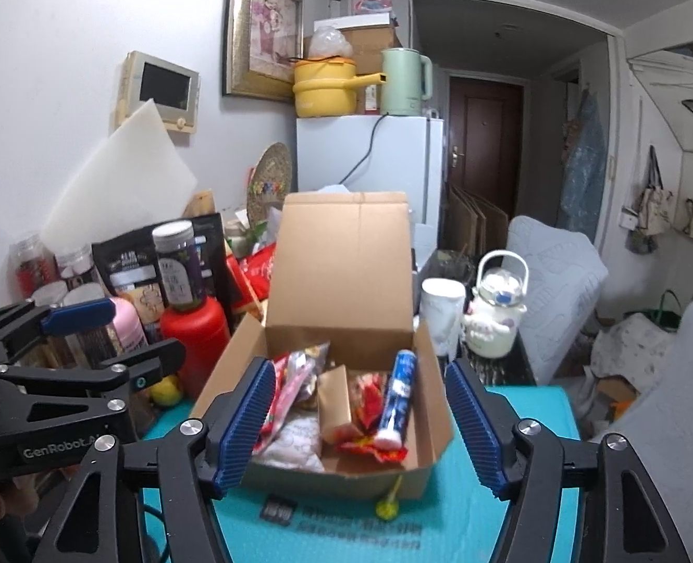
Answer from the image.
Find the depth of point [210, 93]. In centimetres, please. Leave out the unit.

68.0

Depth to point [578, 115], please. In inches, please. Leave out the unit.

61.9

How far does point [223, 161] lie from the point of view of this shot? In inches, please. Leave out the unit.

31.6

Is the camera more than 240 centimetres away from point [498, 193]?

yep

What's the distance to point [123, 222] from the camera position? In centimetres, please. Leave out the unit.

47.8

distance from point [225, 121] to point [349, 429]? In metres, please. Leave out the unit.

0.819

